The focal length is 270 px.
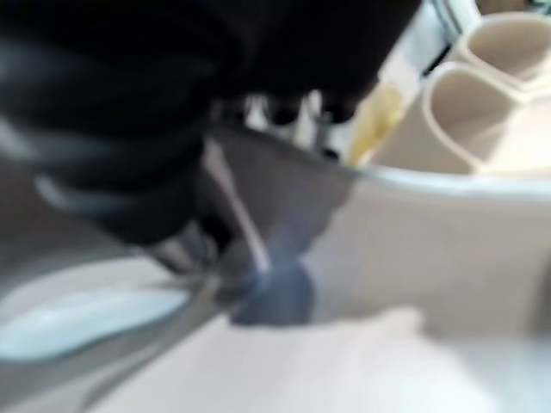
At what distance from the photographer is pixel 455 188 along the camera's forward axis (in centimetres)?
9.8

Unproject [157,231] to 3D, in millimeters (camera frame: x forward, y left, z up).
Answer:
(81, 31, -4)

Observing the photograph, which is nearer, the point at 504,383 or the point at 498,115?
the point at 504,383

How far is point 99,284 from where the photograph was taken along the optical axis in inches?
5.49

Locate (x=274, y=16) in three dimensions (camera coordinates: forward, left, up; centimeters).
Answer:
(5.7, -0.2, 4.2)

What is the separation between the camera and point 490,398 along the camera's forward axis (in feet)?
0.28

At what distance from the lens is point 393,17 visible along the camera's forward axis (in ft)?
0.23

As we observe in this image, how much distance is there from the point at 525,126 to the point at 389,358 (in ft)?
0.48

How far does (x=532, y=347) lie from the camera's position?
0.296 ft

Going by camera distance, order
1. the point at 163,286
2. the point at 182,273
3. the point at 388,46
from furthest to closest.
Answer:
the point at 163,286
the point at 182,273
the point at 388,46

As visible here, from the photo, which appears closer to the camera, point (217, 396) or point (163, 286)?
point (217, 396)

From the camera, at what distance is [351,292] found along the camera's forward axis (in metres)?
0.12

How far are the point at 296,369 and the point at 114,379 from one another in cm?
7.3

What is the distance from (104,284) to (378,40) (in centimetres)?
15.3

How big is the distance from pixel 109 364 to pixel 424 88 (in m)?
0.20

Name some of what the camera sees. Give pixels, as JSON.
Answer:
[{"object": "pale slipper wall", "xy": [413, 249]}]

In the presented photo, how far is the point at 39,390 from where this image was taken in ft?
0.39

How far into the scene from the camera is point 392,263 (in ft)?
0.36
